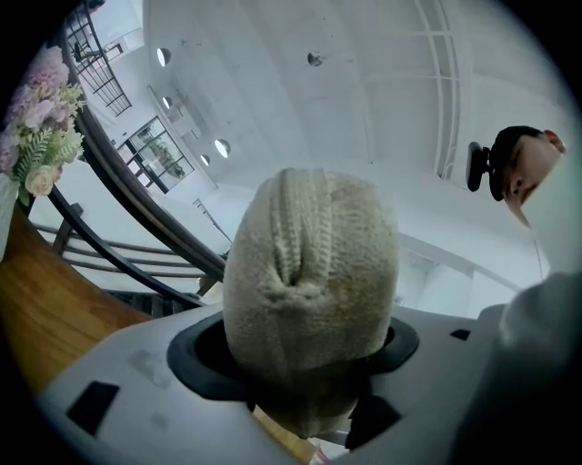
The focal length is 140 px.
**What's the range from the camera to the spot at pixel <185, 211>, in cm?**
136.9

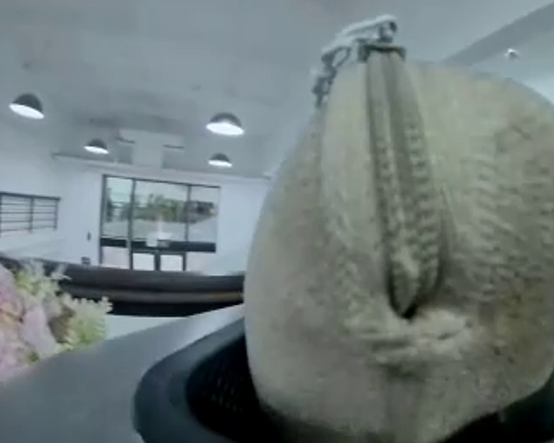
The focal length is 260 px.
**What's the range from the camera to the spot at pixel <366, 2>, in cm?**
203.1

